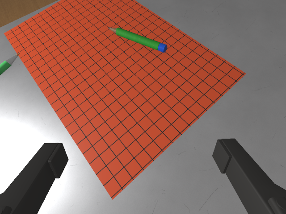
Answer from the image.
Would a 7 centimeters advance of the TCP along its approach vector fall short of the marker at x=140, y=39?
Yes.
